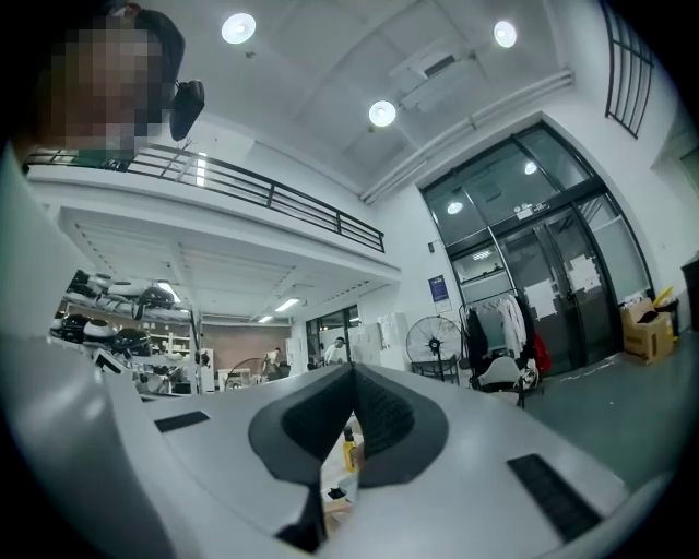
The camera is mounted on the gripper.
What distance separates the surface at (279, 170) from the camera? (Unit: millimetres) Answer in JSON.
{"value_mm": 2747}
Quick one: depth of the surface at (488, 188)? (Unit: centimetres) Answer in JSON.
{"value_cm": 267.7}
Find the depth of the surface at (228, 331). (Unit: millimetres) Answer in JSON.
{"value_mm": 5370}
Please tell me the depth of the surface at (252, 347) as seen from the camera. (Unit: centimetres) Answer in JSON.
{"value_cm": 576.3}
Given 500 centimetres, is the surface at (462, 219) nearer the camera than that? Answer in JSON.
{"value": true}
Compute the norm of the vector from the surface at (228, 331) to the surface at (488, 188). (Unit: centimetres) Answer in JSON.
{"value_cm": 905.9}
